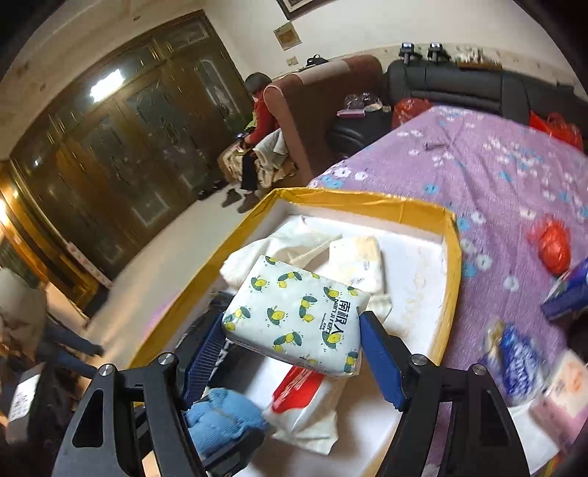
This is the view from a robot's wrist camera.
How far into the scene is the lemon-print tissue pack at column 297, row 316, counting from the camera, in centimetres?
11.3 centimeters.

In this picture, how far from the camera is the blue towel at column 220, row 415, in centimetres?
11.6 centimeters.

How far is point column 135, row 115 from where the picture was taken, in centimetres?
190.0 centimeters.

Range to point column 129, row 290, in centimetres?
210.8 centimeters.

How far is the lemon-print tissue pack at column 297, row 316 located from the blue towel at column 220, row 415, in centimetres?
9.0 centimeters.

